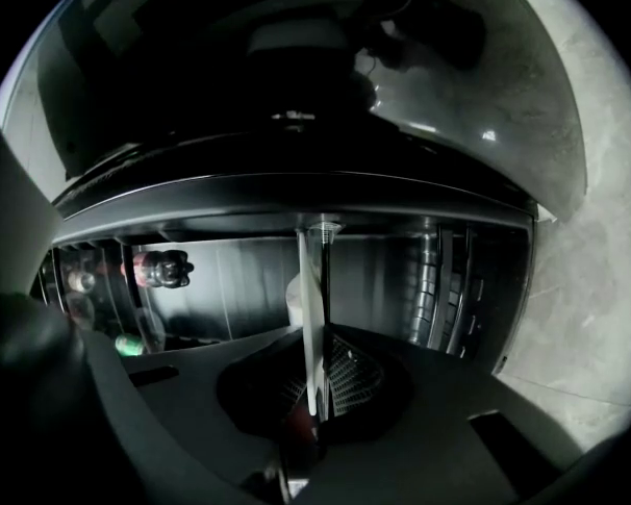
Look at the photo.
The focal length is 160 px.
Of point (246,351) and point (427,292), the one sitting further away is point (427,292).
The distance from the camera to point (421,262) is 0.246 m.
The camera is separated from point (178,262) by 0.194 m.
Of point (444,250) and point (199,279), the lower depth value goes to point (444,250).
